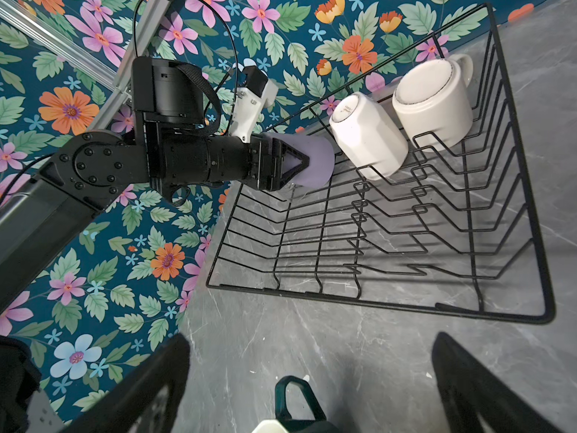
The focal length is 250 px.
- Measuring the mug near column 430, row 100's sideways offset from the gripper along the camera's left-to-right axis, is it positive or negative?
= positive
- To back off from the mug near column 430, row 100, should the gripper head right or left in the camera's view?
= left
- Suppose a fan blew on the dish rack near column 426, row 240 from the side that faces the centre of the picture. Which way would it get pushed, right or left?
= right
